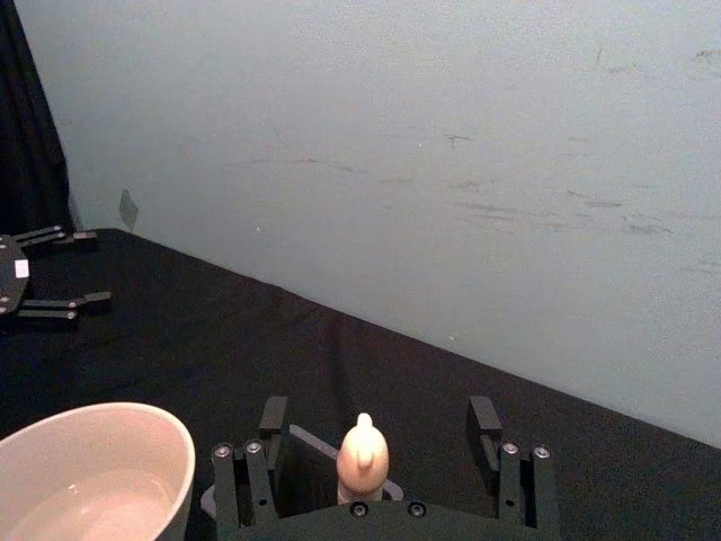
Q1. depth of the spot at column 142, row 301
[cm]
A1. 57 cm.

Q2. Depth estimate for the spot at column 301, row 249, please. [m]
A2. 0.56 m.

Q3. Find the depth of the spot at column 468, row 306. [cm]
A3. 45 cm.

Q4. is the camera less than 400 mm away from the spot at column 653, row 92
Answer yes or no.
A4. Yes.

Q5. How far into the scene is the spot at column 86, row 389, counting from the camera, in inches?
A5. 16 in.

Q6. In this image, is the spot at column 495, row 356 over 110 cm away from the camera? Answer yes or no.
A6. No.

